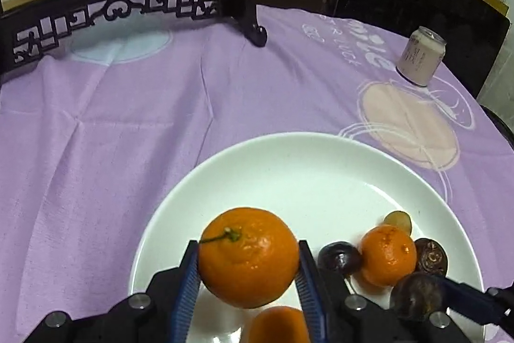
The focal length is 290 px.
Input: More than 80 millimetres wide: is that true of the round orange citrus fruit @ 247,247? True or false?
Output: false
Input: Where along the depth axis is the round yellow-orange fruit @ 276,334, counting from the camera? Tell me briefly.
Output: About 130 millimetres from the camera.
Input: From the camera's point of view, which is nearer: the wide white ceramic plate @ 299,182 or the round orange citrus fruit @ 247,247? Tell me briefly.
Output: The round orange citrus fruit is nearer the lens.
